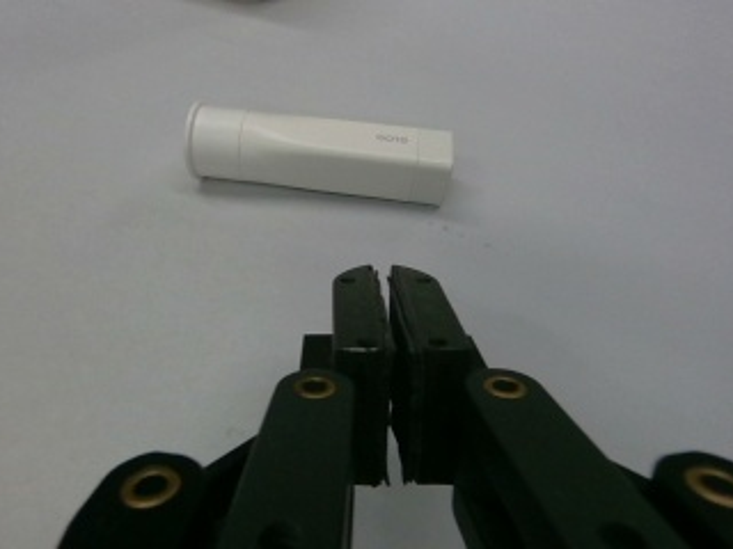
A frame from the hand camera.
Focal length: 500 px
(1) Quick one: the tube seen at (319, 154) or pixel (379, 495), which is farther out from the camera?
Solution: The tube seen at (319, 154).
(2) Which of pixel (12, 149) or pixel (587, 328) is the shorter distance from the camera?
Solution: Pixel (587, 328).
(3) The tube seen at (319, 154) from pixel (12, 149), distance? No need to be exact.
Solution: ~13 centimetres.
(4) Can you tell how far pixel (495, 266) is from the camera? No need to be exact.
Solution: ~16 centimetres.
(5) What's the distance to pixel (690, 293) from the camera position? No need to be exact.
Solution: ~16 centimetres.
(6) ok so pixel (473, 460) and pixel (525, 120), which one is further away from the camera in this shot
Solution: Pixel (525, 120).
